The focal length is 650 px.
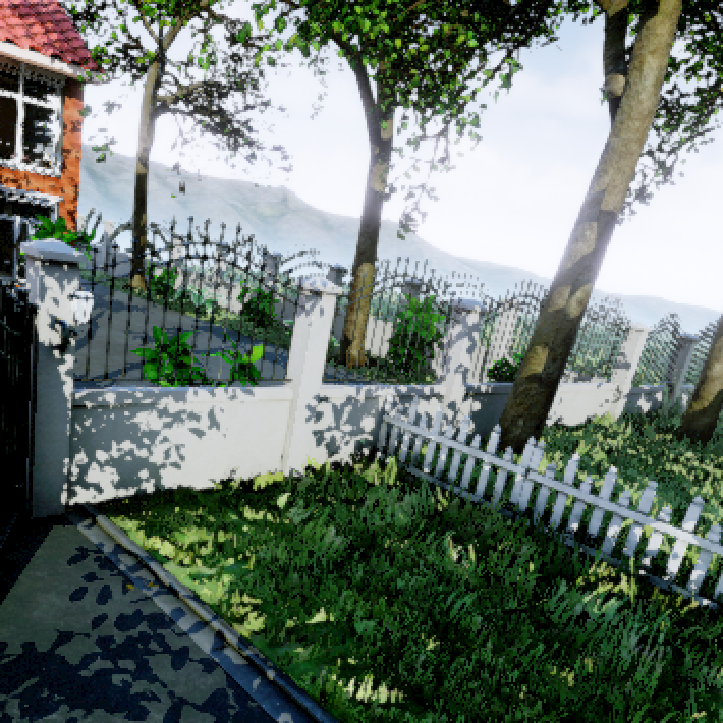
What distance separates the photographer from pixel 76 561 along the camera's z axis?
540 centimetres

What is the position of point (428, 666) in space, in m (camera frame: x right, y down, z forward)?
(0.52, 2.39, 4.80)

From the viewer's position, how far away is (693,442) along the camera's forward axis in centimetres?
1391

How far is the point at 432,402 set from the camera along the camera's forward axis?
10.6m

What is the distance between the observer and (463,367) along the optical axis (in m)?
10.8

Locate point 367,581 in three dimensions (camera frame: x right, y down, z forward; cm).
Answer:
(6, 220, 621)

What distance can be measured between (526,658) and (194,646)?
2.68m

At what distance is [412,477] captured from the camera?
9253 mm

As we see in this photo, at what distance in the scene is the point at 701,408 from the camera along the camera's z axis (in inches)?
544

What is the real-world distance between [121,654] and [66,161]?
17578 mm

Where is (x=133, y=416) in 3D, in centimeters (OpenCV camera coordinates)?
(-244, 62, 676)

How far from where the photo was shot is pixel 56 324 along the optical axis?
586 cm

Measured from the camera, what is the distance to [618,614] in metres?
6.36

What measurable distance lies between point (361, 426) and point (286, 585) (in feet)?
13.1

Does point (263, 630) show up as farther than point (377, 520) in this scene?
No

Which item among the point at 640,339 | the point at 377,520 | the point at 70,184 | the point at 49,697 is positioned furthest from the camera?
the point at 70,184

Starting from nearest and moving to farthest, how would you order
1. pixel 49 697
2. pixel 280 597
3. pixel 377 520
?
pixel 49 697 → pixel 280 597 → pixel 377 520

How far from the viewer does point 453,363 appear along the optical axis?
35.2ft

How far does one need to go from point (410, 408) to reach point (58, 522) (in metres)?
5.00

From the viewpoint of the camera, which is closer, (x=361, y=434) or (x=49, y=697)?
(x=49, y=697)

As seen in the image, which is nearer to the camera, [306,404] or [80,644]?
[80,644]

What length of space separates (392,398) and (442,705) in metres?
5.43

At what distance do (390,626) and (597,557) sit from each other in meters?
3.04
